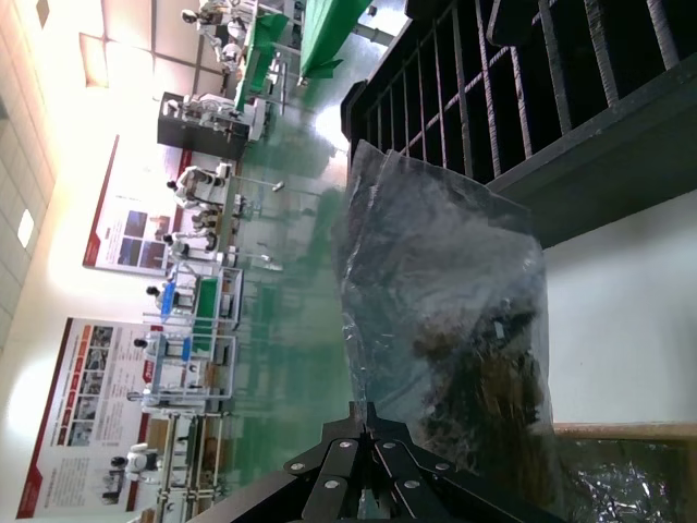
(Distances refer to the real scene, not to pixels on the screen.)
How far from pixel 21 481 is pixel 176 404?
2341 millimetres

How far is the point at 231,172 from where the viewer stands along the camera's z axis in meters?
4.64

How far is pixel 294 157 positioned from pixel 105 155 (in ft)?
15.36

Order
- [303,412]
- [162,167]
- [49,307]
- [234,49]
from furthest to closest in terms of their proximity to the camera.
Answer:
[162,167] → [49,307] → [234,49] → [303,412]

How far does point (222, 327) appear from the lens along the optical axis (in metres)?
6.59

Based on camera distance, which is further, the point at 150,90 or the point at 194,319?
the point at 150,90

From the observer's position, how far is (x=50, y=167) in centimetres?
692.8

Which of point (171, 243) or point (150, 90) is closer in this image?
point (171, 243)

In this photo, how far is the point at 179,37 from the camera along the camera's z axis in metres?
7.60

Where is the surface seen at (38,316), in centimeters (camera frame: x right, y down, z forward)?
(-480.8, 89.2, 662.0)

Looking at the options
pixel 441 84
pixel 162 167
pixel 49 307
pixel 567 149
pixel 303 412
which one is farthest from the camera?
pixel 162 167

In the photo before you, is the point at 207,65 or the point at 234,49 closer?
the point at 234,49

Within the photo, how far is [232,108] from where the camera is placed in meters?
6.33

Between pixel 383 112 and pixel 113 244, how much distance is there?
7.82 meters

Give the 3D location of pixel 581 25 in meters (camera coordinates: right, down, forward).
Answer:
(0.212, -0.211, 0.381)

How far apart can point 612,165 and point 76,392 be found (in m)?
7.90

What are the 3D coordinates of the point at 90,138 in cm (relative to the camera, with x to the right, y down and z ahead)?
(-465.6, -220.4, 773.7)

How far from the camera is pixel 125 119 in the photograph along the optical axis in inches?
318.40

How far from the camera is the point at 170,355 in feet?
20.95

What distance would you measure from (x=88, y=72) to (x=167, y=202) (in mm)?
2898

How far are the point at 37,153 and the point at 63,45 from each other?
6.393ft

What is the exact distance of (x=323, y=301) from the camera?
3.42 meters

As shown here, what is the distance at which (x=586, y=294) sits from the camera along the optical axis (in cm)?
43.6
